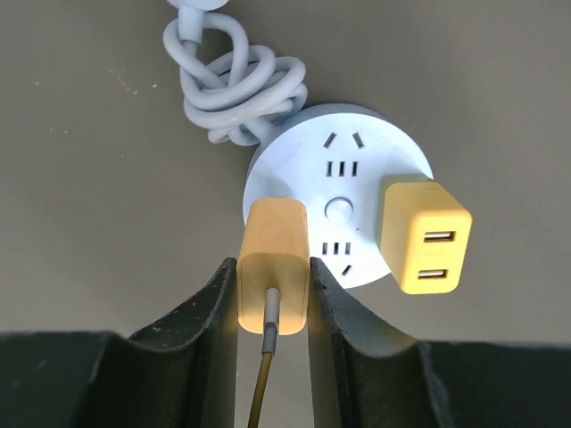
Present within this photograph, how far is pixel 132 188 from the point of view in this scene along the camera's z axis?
0.212 meters

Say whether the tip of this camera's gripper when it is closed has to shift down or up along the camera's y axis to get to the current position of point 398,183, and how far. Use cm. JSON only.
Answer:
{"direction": "up", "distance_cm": 3.6}

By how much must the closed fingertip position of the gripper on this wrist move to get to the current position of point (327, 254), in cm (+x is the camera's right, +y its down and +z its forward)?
(2.7, 0.0, 4.3)

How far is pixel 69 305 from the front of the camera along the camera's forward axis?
0.807 feet

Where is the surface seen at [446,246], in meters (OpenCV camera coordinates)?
(0.065, 0.012, 0.140)

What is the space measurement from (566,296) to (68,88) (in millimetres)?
334

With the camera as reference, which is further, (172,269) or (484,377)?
(172,269)

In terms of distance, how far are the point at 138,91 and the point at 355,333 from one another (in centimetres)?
17.8

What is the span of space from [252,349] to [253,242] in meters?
0.155

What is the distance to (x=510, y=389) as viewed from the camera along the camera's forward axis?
0.103 ft

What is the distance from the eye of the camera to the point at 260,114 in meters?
0.155

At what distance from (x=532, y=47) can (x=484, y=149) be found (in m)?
0.054

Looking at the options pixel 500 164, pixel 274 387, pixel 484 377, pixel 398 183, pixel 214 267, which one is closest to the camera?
pixel 484 377

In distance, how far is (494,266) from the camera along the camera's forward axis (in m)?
0.224

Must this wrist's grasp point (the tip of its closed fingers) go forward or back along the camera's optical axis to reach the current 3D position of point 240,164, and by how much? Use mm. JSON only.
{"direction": "forward", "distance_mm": 55}

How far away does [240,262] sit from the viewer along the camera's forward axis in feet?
0.409

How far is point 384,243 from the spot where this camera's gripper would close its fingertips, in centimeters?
5.7

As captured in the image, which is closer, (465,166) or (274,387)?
(465,166)

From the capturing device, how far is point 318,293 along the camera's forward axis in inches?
4.03

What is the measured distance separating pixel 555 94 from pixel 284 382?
9.99 inches

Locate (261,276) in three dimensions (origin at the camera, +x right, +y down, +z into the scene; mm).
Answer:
(-8, 21, 125)

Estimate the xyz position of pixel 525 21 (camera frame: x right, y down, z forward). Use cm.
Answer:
(11.9, -9.7, 17.2)

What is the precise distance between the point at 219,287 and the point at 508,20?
190 mm

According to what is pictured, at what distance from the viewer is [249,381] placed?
26.7cm

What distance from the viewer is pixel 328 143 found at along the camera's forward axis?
0.546 feet

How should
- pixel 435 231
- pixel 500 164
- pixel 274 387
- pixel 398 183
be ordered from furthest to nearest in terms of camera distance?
pixel 274 387
pixel 500 164
pixel 398 183
pixel 435 231

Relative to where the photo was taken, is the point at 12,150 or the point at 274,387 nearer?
the point at 12,150
